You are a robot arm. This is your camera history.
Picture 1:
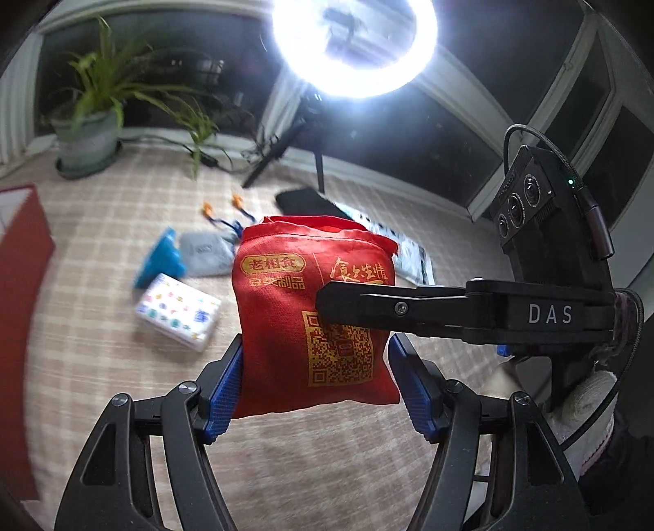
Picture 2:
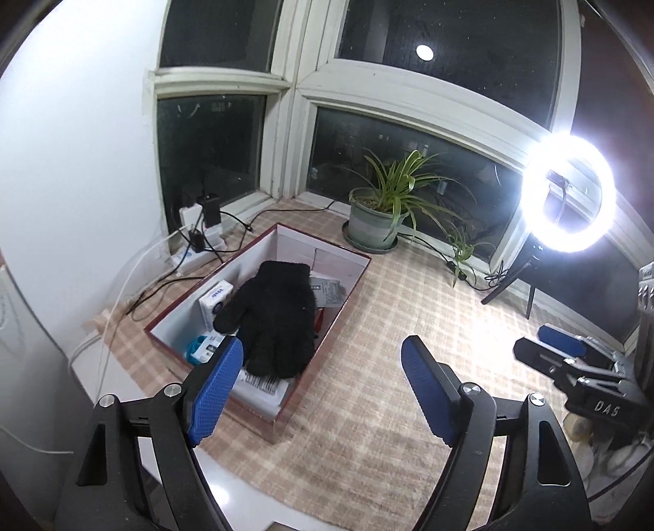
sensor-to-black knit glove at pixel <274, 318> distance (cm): 30.5
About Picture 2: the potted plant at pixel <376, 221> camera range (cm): 55.2
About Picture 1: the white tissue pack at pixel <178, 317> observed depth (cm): 20.1
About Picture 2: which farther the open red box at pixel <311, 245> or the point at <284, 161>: point at <284, 161>
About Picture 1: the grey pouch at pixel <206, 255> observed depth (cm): 28.2
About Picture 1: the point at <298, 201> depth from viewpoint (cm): 41.3
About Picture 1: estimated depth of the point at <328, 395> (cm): 10.7
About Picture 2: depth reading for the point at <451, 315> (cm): 48.2
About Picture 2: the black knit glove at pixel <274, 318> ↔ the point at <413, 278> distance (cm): 37.9
